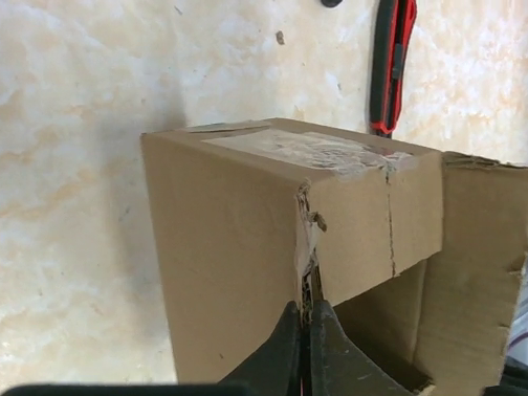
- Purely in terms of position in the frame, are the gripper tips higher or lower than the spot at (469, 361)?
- higher
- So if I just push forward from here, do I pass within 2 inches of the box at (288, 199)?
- yes
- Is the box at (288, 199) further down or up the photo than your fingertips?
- up
